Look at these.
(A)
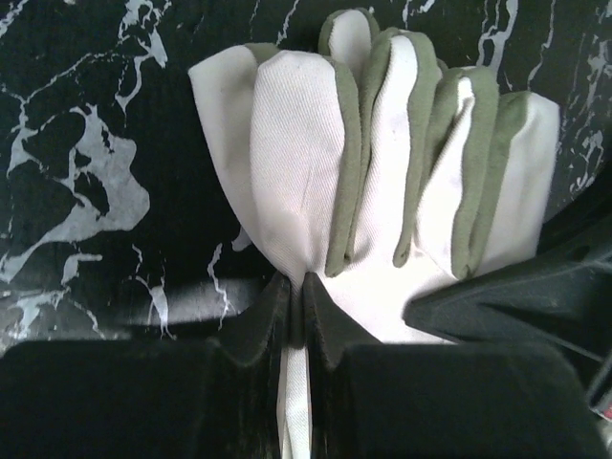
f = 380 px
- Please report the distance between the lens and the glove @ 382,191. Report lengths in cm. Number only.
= 13.6
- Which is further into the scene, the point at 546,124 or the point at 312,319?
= point at 546,124
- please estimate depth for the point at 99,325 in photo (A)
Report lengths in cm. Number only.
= 13.0
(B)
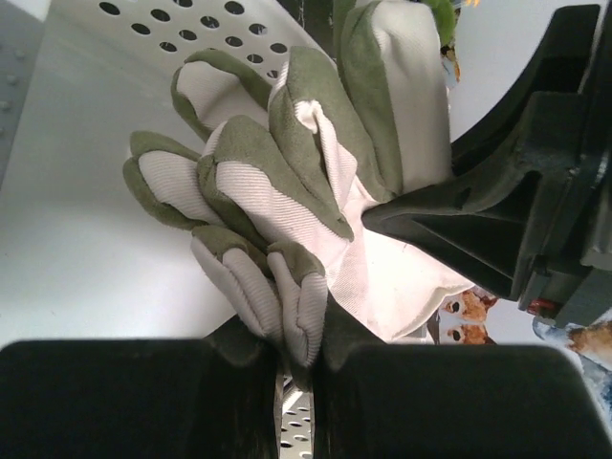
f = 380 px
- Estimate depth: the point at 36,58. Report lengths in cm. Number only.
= 14.0
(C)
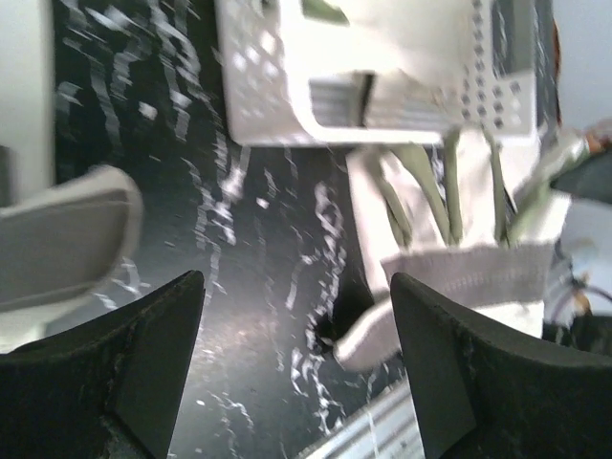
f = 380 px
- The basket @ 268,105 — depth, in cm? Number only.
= 19.6
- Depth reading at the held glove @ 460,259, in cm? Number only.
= 27.5
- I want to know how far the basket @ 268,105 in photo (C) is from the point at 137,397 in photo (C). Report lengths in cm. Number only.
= 15.2
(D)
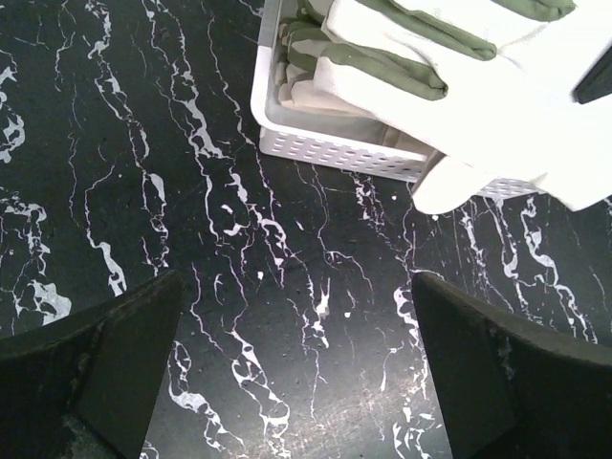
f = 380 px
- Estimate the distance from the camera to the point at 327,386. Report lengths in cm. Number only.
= 34.4
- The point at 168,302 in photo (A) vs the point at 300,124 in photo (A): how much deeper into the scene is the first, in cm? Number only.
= 2.3
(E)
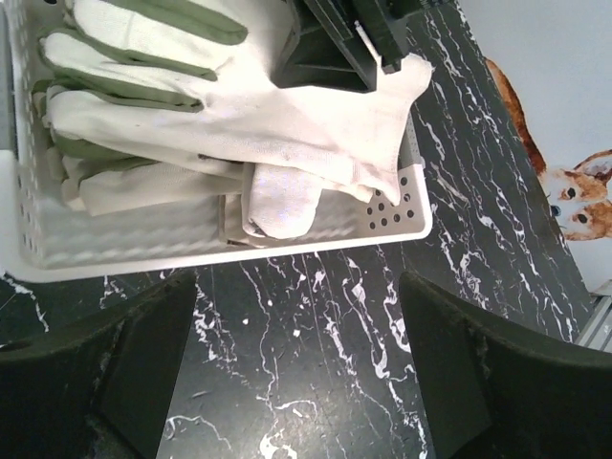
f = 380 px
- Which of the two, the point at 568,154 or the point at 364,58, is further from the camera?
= point at 568,154
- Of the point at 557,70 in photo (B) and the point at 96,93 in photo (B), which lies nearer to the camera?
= point at 557,70 in photo (B)
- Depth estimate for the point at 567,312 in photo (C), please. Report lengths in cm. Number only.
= 70.5
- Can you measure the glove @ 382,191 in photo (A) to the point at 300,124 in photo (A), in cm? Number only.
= 4.0
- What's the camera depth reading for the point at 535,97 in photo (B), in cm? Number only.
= 8.9
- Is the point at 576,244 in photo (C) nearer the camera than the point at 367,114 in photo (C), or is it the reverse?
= point at 367,114 in photo (C)
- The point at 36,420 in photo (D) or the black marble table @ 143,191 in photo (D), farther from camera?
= black marble table @ 143,191 in photo (D)
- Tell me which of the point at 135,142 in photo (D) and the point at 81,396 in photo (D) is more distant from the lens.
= point at 135,142 in photo (D)
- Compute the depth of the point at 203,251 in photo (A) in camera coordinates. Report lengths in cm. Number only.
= 14.1
